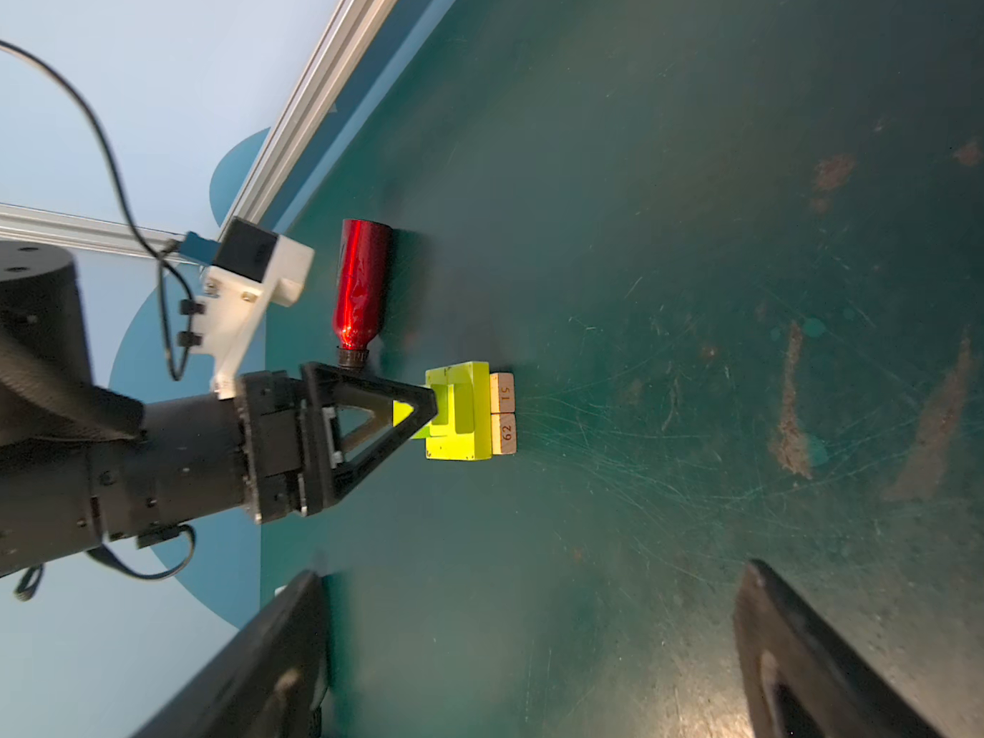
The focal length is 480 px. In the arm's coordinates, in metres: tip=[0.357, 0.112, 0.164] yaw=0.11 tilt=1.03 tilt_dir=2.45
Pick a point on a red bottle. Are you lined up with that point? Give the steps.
Red bottle: pixel (360, 279)
Going straight down, the gripper lands at: (799, 503)
Gap right in the picture ≈ -0.356 m
Gap up in the picture ≈ 0.156 m
Picture right, in the arm's axes = (cos(yaw), sin(yaw)) = (cos(0.11), sin(0.11)) = (0.994, 0.110)
Picture up, in the arm's axes = (-sin(yaw), cos(yaw)) = (-0.110, 0.994)
Move = gap right * picture right + gap up * picture up = -0.356 * (0.994, 0.110) + 0.156 * (-0.110, 0.994) = (-0.371, 0.116) m
New position = tip + move = (0.357, 0.112) + (-0.371, 0.116) = (-0.014, 0.228) m
Length of the move = sqrt((-0.371)^2 + 0.116^2) = 0.389 m
Lined up (within 0.02 m)? 0.389 >= 0.02, so no
